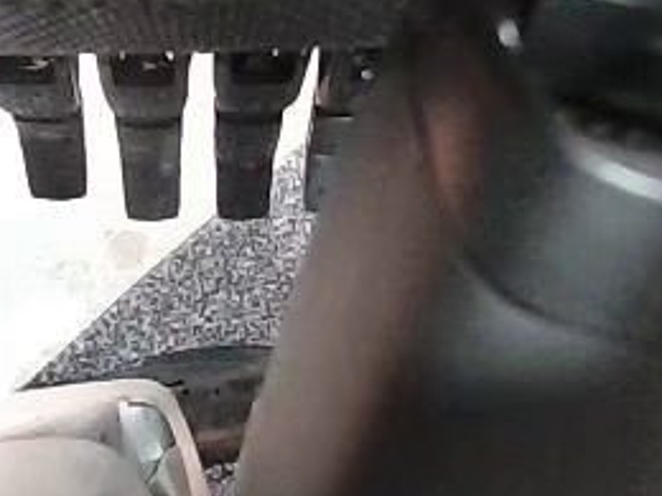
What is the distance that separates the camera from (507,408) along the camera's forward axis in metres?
0.07

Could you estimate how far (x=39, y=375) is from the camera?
48.3 cm

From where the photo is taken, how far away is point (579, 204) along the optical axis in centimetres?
5.8

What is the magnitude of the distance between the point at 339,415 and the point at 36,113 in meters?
0.10

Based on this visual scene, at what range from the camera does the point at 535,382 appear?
0.213ft

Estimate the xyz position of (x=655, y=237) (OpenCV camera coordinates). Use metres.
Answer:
(0.022, -0.001, 0.059)

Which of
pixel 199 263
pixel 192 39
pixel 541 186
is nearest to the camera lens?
pixel 541 186

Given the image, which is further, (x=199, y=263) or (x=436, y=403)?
(x=199, y=263)

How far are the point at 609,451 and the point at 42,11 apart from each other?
0.209 feet

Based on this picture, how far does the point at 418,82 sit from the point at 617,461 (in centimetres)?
3.5

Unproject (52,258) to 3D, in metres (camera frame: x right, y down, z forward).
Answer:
(-0.181, 0.007, 0.484)

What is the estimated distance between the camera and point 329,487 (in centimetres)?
7.6

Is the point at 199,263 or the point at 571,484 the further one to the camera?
the point at 199,263

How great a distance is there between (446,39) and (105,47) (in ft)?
0.13

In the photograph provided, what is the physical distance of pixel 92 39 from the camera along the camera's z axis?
0.08m

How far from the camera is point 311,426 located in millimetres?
77

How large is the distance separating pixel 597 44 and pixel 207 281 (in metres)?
0.47

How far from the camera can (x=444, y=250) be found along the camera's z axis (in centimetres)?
6.3

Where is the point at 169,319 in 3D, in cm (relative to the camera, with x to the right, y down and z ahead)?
(-10.8, 4.8, 50.8)

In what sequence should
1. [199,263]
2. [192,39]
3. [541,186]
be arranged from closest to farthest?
1. [541,186]
2. [192,39]
3. [199,263]

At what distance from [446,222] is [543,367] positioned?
0.01 m

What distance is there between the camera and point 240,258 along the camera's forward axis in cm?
52.4
